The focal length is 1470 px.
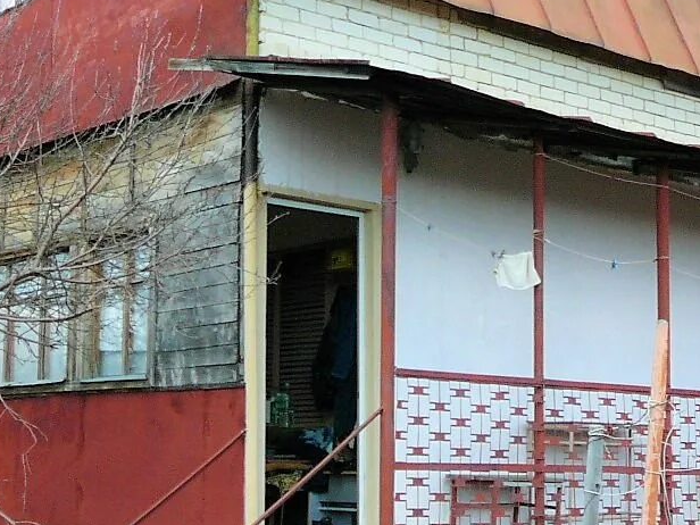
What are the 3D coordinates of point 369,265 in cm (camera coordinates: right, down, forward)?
(14, 2, 1041)

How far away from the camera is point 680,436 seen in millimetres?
10694

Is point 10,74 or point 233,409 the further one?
point 10,74

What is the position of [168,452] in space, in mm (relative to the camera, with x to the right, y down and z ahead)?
(-1262, 1322, 10330)

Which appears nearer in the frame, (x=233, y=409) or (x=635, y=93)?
(x=233, y=409)

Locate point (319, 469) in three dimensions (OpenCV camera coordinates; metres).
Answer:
(-0.18, 1.21, 8.66)

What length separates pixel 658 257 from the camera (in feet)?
35.0

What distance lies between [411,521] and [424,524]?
0.29ft

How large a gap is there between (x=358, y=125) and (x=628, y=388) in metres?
2.61

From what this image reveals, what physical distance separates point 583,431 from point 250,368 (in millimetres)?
2561

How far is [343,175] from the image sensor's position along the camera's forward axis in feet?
33.7

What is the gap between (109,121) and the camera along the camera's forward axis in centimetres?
1143

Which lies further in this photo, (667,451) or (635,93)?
(635,93)

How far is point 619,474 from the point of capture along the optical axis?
10252 millimetres

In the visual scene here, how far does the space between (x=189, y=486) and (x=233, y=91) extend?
2.69 meters

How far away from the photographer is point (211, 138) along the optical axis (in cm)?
1023

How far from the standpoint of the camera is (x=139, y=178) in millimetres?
10764

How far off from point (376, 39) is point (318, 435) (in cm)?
324

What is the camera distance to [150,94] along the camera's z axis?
10.7m

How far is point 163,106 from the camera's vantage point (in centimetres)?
1053

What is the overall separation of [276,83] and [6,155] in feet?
9.76
